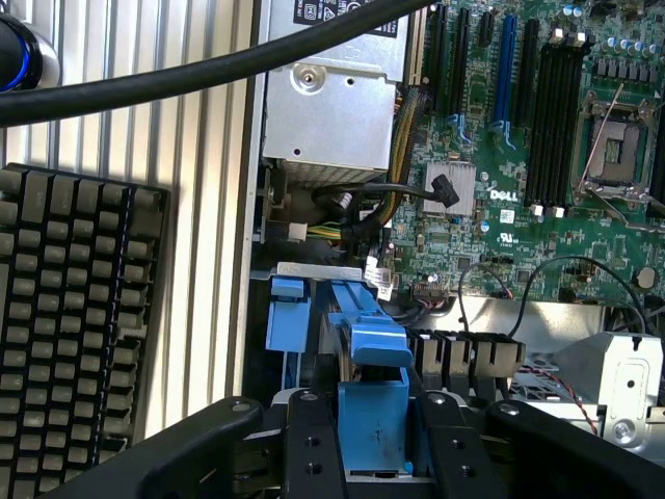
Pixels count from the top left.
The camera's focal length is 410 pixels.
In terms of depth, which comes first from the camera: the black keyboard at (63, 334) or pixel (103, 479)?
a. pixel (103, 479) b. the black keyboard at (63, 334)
a. pixel (103, 479)
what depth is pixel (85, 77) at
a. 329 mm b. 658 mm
a. 329 mm
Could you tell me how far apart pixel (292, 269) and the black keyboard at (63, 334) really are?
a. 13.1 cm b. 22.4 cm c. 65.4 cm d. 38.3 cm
b. 22.4 cm
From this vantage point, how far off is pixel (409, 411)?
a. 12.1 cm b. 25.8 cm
a. 12.1 cm
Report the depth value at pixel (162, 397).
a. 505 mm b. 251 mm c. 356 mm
c. 356 mm
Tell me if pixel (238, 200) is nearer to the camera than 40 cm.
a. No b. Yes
b. Yes
